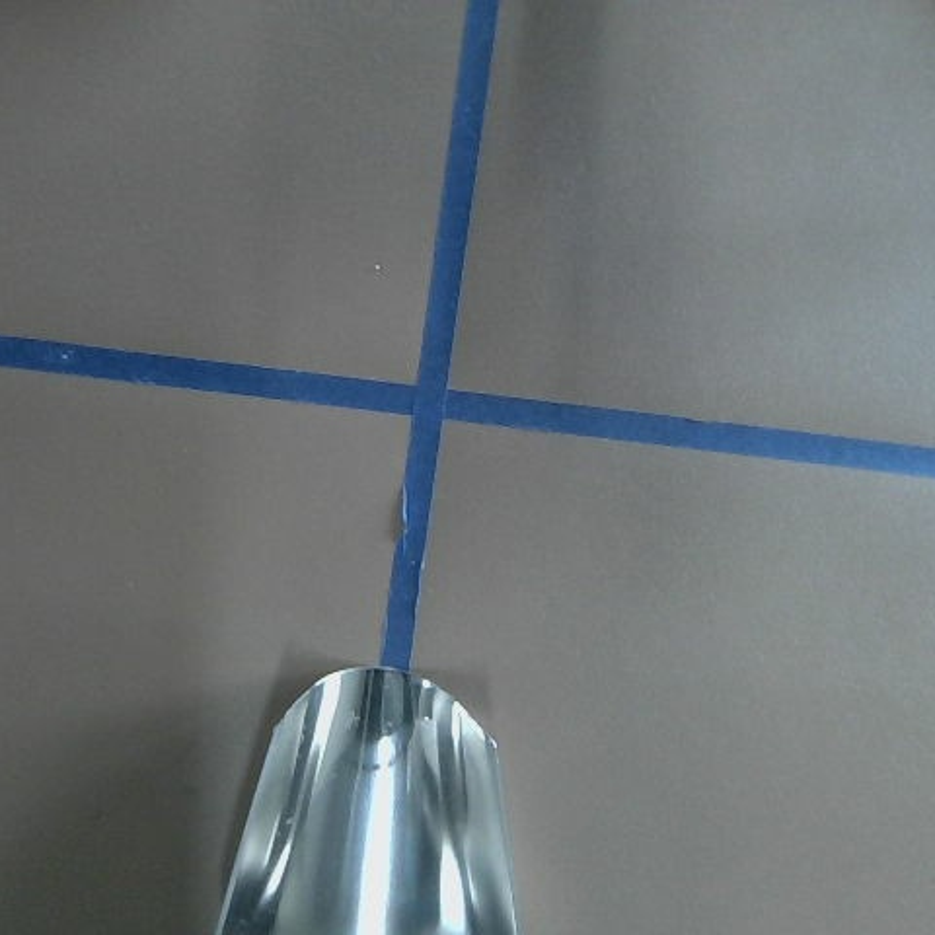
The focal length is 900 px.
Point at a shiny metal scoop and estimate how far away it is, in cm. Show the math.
Pixel: (373, 836)
Opposite edges: (254, 801), (501, 801)
Size in pixels = 501 − 254 = 247 px
Real size ≈ 8.2 cm
Distance = focal length × real size ÷ size in pixels = 900 × 8.2 ÷ 247 = 29.9 cm
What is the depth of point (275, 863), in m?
0.277
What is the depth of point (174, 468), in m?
0.296
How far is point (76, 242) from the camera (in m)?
0.290
